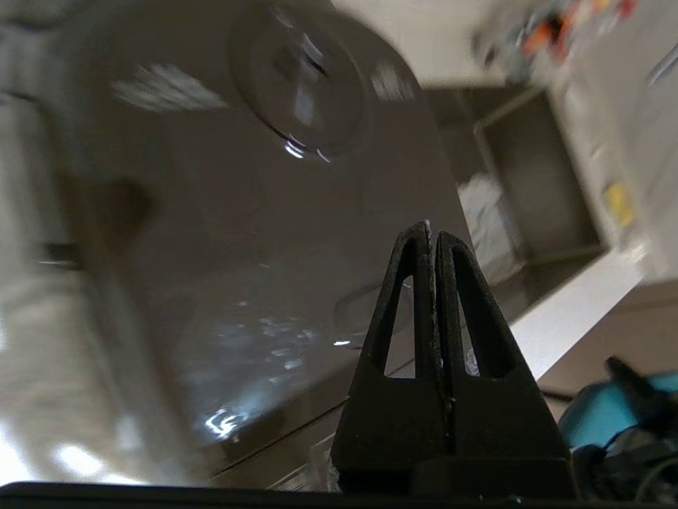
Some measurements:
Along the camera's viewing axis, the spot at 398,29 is 69.3 centimeters out.
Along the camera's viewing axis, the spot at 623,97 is 90.1 centimeters out.
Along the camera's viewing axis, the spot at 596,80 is 91.2 centimeters out.
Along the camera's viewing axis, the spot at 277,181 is 28.7 centimeters out.
